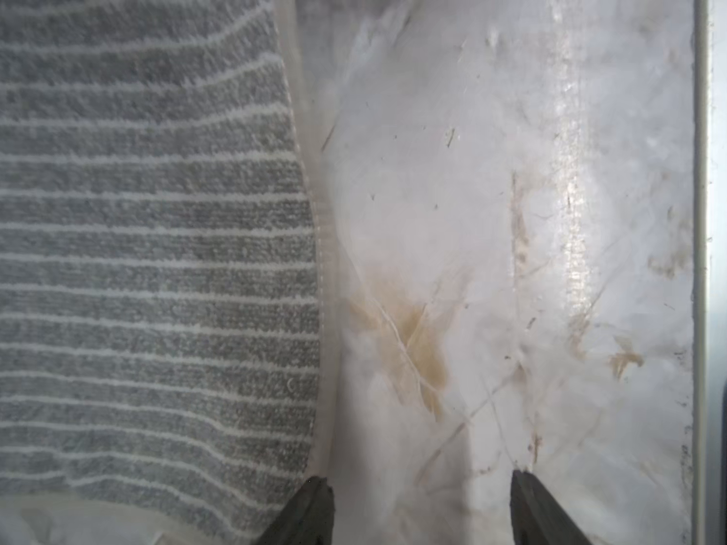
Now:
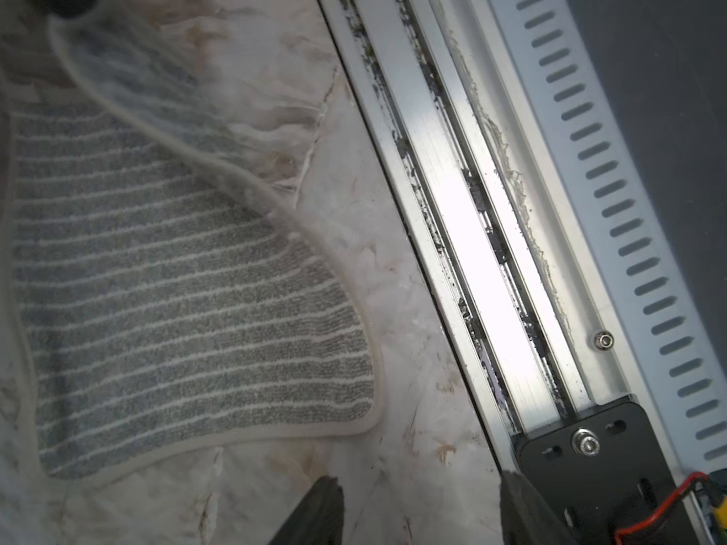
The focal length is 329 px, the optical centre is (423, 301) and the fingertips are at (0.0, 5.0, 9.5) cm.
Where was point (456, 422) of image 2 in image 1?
[659, 324]
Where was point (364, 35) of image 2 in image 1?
out of view
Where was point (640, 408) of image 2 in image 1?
out of view
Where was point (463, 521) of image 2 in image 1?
[617, 459]
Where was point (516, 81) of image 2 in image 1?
out of view
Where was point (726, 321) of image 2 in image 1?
out of view
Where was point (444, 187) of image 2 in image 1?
out of view
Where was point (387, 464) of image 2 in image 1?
[531, 358]
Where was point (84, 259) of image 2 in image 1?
out of view
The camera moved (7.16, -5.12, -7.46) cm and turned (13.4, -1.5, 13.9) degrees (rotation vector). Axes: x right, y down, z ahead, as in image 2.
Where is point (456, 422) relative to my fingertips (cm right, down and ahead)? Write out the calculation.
Match in image 1: (659, 324)
Lens distortion: small
Corrected for the turn = (659, 324) rotated by (-13.4, 1.5, -13.9) degrees = (686, 342)
Shift in x = 686 − 456 = 230 px
Pixels from centre = 686 − 423 = 263 px
Depth = (focal length × move right − pixels from centre × move ahead) ÷ shift = (329 × 7.16 − 263 × (-7.46)) ÷ 230 = (2355.64 − (-1961.98)) ÷ 230 = 4317.62 ÷ 230 = 18.8 cm
Right of the camera ≈ 1.9 cm
Down from the camera ≈ 6.5 cm
Offset = (right, down, depth) − fingertips = (1.9, 6.5, 18.8) − (0.0, 5.0, 9.5) = (1.9, 1.5, 9.3) cm
Between the fingers? no
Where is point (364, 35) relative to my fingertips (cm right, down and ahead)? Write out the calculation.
Match in image 1: out of view, so can't triangulate
Depth by eye ≈ 19.9 cm
Right of the camera ≈ -3.6 cm
Down from the camera ≈ -15.1 cm
Offset = (right, down, depth) − fingertips = (-3.6, -15.1, 19.9) − (0.0, 5.0, 9.5) = (-3.6, -20.1, 10.4) cm
Between the fingers? no
